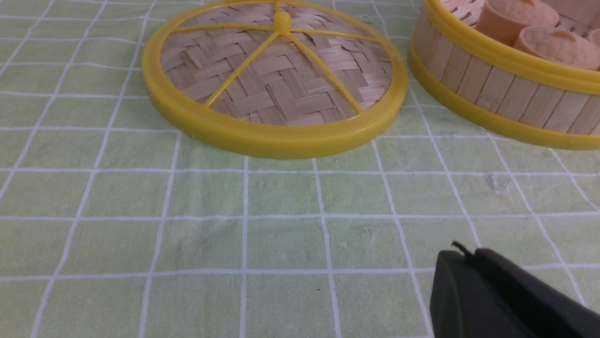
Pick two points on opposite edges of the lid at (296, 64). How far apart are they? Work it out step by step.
Real size ≈ 18.8 cm
Edges: (161, 64), (390, 64)
Apparent size = 390 - 161 = 229 px
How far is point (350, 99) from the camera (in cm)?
31.5
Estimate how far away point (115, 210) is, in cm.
25.1
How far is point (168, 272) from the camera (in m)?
0.226
